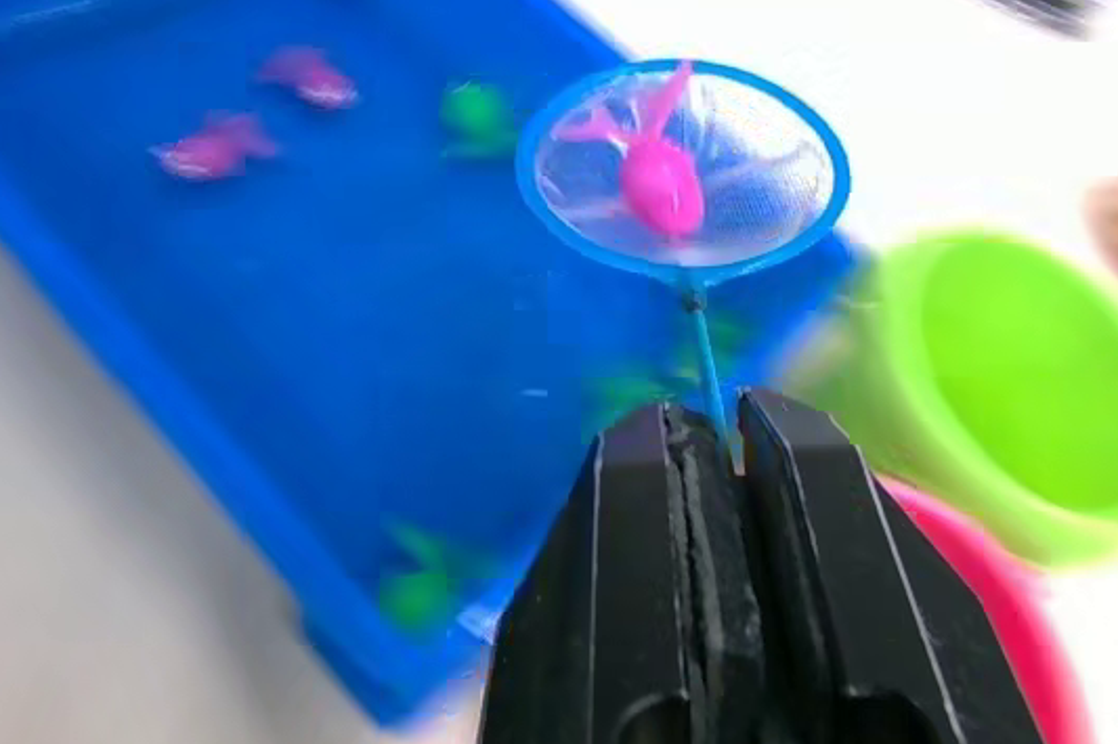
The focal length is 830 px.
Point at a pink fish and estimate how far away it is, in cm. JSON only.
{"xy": [301, 70], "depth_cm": 31.4}
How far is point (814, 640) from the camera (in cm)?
5.9
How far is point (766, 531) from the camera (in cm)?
7.2
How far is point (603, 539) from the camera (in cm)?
6.5
